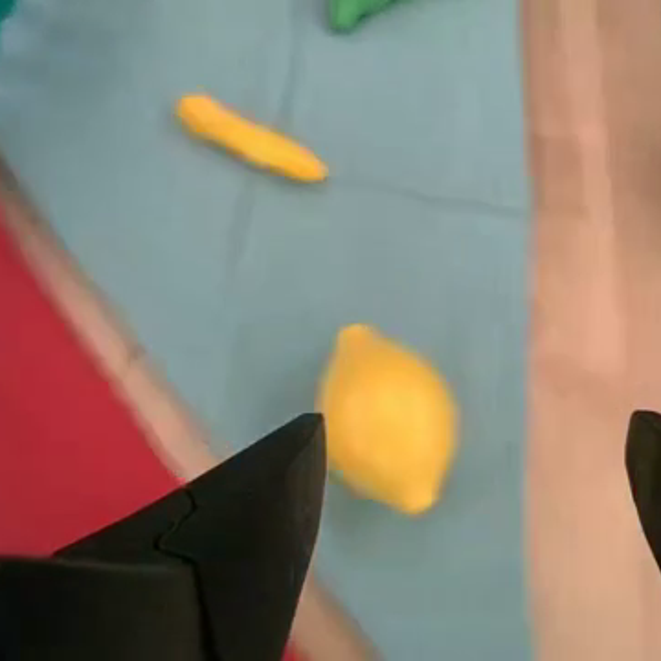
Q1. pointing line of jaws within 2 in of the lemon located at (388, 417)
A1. yes

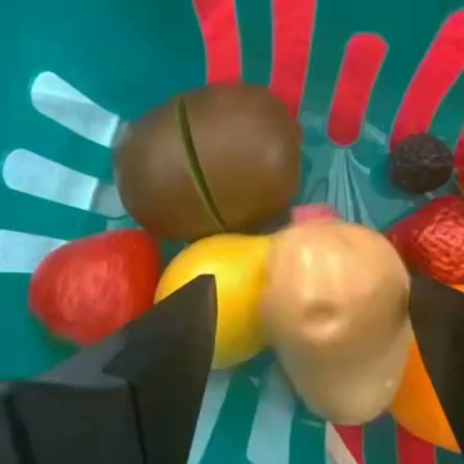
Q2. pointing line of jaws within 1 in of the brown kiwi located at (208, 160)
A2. no

